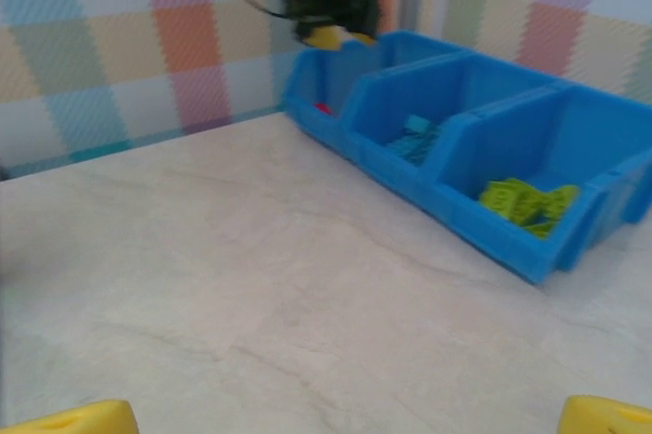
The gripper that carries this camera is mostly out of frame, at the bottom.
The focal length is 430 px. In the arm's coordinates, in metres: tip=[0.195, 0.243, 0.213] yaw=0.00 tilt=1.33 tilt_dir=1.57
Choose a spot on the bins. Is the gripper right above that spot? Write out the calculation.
Bins: pixel (540, 260)
Spot straight below the gripper: below the image
Error right in the image ≈ 0.171 m
Error up in the image ≈ 0.230 m
Image right, in the arm's axes = (cos(yaw), sin(yaw)) = (cos(0.00), sin(0.00)) = (1.000, 0.000)
Image up, in the arm's axes = (-sin(yaw), cos(yaw)) = (0.000, 1.000)
Move = error right × image right + error up × image up = 0.171 × (1.000, 0.000) + 0.230 × (0.000, 1.000) = (0.171, 0.230) m
Target = tip + move = (0.195, 0.243) + (0.171, 0.230) = (0.366, 0.473) m
Length of the move = √(0.171² + 0.230²) = 0.287 m
Lined up (within 0.02 m)? 0.287 ≥ 0.02, so no
